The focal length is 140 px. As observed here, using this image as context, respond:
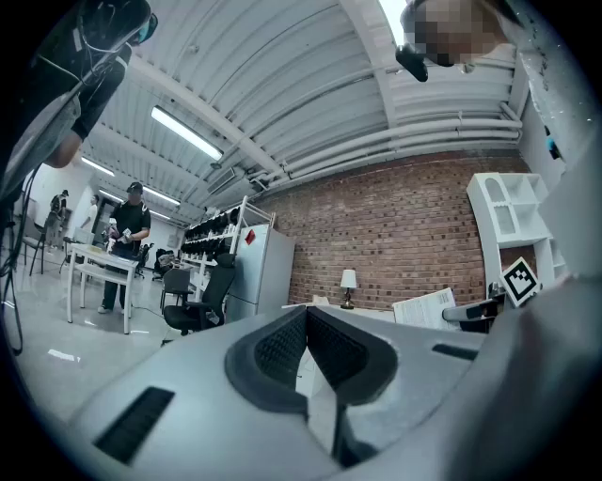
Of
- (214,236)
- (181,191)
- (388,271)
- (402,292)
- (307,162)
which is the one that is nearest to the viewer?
(402,292)

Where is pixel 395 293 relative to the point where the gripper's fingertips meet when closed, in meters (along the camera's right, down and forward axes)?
(0.864, 0.468, 1.032)

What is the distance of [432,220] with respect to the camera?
111.8 centimetres

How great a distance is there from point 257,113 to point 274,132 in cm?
37.6

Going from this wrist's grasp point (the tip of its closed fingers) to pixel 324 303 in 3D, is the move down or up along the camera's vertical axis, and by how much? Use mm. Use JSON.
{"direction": "down", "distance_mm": 584}

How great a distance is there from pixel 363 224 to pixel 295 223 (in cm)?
97.4

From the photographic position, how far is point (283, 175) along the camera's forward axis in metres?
2.20

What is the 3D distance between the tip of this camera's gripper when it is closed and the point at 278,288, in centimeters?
157.2

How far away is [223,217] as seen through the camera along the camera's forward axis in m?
2.03

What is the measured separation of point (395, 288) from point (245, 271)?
60.38 inches

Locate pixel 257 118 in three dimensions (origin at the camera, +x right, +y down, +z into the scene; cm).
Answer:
(-61.4, -162.6, 153.6)

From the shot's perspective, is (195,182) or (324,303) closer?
(324,303)

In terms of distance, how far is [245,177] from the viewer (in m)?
2.42

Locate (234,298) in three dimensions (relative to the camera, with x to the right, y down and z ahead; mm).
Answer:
(-761, 676, 1431)

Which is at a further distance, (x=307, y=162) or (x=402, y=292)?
(x=307, y=162)

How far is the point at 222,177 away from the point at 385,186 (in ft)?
9.08

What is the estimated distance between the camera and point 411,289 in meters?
1.07

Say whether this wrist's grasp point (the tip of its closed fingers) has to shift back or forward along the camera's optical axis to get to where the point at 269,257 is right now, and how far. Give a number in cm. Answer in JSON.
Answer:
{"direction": "forward", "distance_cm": 136.0}

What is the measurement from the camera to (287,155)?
7.152 feet

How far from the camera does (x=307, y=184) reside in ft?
7.29

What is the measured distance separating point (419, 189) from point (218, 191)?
355.9cm

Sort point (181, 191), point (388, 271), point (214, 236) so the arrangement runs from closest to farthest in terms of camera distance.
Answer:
point (388, 271), point (214, 236), point (181, 191)

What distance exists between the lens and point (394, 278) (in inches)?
46.82

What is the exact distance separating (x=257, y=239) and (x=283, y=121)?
5.273ft

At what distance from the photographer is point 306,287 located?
1.68 m

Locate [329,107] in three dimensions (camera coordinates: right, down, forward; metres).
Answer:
(0.327, -1.586, 1.335)

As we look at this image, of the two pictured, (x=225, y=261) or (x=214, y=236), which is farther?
(x=214, y=236)
